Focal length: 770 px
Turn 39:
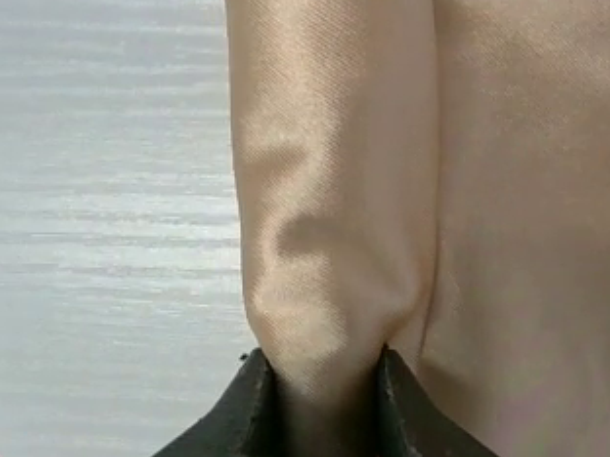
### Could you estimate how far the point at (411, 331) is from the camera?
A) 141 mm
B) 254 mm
A) 141 mm

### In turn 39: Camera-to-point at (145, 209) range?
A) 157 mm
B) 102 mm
A) 157 mm

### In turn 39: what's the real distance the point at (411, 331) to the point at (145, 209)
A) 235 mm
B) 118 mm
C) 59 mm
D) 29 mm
C) 59 mm

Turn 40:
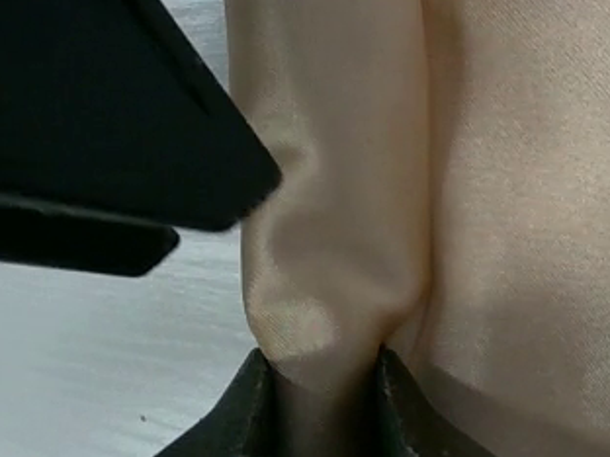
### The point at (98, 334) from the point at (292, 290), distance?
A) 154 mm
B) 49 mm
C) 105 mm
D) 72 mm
C) 105 mm

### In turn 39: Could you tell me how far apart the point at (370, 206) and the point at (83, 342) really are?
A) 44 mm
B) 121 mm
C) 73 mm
C) 73 mm

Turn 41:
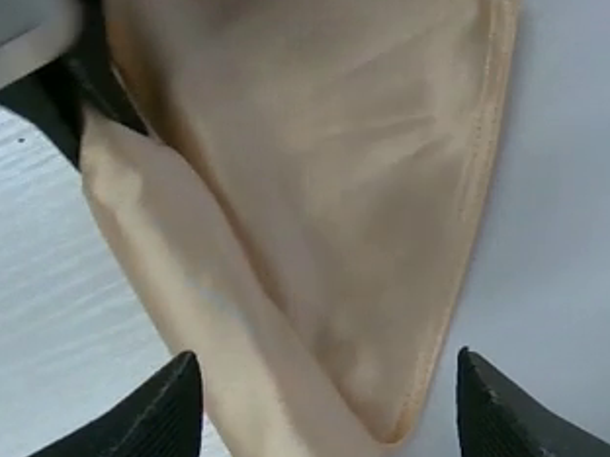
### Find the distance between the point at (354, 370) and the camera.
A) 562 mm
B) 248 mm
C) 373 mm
B) 248 mm

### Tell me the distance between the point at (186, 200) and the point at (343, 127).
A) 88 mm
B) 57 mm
B) 57 mm

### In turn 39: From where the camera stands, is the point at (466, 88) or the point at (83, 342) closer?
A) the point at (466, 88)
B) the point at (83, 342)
A) the point at (466, 88)

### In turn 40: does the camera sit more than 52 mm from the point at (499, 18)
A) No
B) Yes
B) Yes

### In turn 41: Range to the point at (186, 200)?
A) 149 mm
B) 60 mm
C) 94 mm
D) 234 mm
D) 234 mm

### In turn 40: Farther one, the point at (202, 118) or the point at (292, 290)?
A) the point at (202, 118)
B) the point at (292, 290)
B) the point at (292, 290)

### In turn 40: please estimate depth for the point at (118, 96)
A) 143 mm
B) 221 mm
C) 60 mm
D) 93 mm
D) 93 mm

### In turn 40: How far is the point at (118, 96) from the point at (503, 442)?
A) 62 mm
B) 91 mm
B) 91 mm

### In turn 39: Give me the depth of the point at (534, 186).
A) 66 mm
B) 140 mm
B) 140 mm

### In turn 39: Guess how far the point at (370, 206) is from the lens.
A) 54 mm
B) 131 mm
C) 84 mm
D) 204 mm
B) 131 mm

